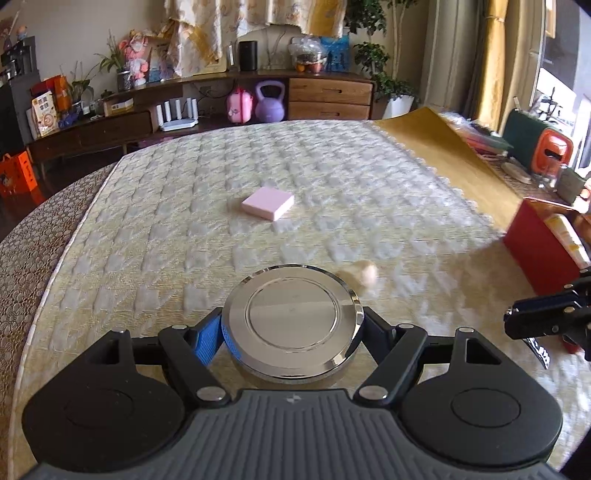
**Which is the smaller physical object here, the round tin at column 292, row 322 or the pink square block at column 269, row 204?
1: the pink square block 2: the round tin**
1

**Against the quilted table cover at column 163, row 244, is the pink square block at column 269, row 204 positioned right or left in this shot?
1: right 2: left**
1

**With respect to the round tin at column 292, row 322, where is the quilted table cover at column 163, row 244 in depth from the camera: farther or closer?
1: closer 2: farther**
2

